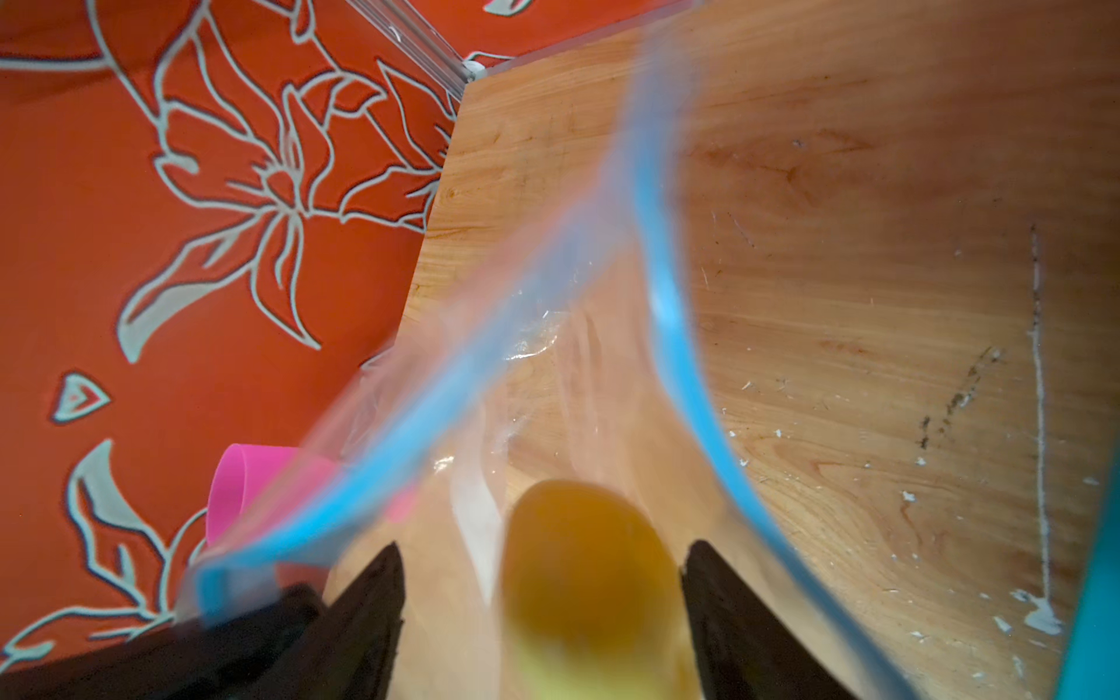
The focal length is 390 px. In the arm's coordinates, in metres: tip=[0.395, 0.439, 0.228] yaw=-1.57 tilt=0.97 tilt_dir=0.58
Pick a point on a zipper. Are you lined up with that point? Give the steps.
Zipper: at (672, 315)
Where the gripper would land, going straight down: (746, 500)
Offset right in the picture ≈ -0.034 m
Offset up in the picture ≈ 0.125 m
Picture right, in the arm's axes = (cos(yaw), sin(yaw)) = (cos(-1.57), sin(-1.57)) = (0.001, -1.000)
Picture up, in the arm's axes = (-sin(yaw), cos(yaw)) = (1.000, 0.001)
Move = offset right × picture right + offset up × picture up = -0.034 × (0.001, -1.000) + 0.125 × (1.000, 0.001) = (0.125, 0.034) m
New position = tip + move = (0.395, 0.439) + (0.125, 0.034) = (0.520, 0.473) m
Length of the move = √(0.125² + 0.034²) = 0.130 m
Lined up (within 0.02 m)? 0.130 ≥ 0.02, so no
